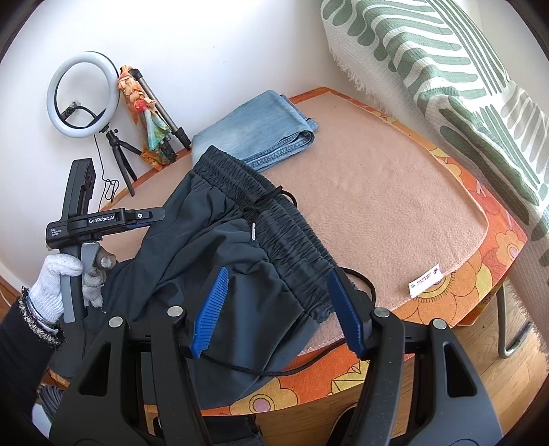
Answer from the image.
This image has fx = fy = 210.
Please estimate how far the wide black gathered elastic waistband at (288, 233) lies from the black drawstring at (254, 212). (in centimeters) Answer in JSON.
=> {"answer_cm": 5.7}
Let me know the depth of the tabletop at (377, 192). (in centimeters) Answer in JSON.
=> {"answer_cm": 25.1}
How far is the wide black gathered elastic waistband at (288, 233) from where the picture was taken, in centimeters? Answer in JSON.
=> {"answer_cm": 22.5}
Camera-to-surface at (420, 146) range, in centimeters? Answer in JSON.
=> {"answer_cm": 27.4}
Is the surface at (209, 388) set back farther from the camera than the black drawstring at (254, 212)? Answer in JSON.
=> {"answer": false}
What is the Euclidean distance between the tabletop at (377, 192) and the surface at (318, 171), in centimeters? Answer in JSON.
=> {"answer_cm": 9.8}
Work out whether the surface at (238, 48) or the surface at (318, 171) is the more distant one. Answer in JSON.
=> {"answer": "surface at (238, 48)"}
